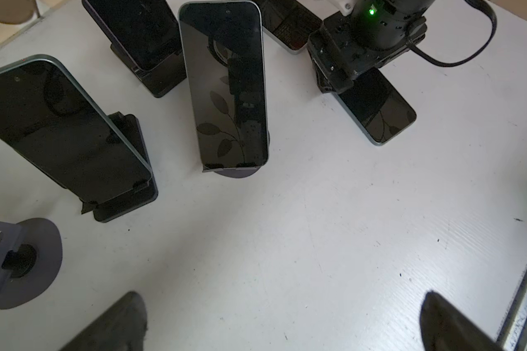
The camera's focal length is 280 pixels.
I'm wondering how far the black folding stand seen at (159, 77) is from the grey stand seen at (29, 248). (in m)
0.233 m
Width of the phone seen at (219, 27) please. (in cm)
6.9 cm
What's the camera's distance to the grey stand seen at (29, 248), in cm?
29.9 cm
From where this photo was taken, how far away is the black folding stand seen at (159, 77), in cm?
37.8 cm
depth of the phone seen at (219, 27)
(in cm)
24.0 cm
